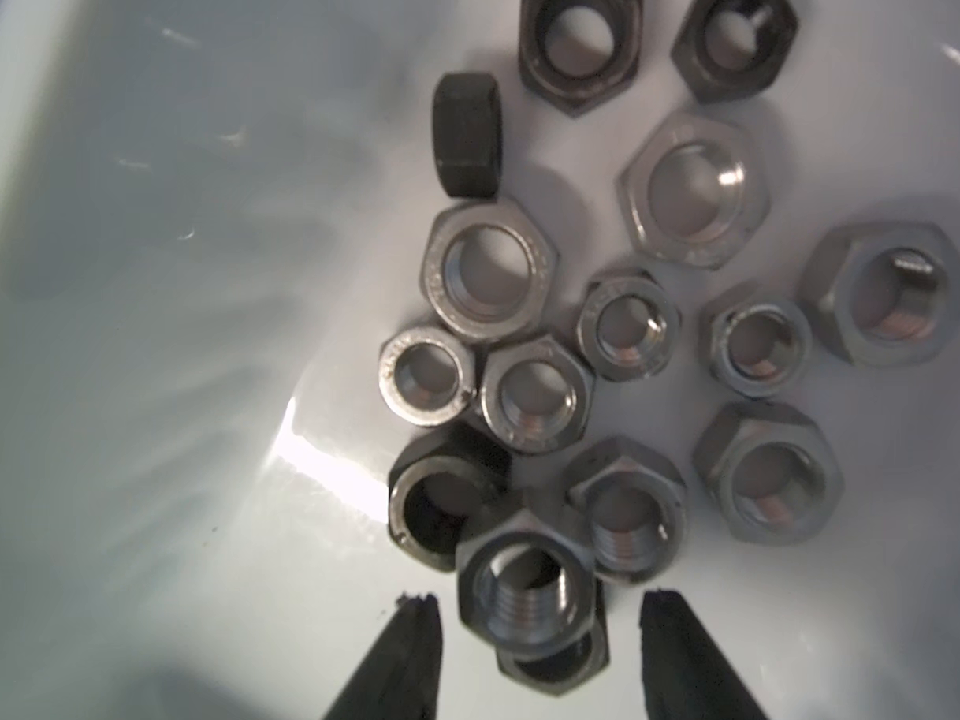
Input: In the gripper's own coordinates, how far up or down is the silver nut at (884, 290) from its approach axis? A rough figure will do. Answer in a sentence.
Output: In the gripper frame, the vertical correction needed to align with the silver nut at (884, 290) is 51 mm up.
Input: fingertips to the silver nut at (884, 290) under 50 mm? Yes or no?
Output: No
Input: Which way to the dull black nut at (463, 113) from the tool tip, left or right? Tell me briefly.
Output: Left, as far as I can tell.
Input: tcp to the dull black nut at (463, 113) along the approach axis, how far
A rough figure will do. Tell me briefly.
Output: About 32 mm along the axis.
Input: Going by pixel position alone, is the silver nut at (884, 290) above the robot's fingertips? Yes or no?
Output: Yes.
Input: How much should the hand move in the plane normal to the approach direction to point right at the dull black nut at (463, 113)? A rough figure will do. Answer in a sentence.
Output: Shift 15 mm to the left and 81 mm up.
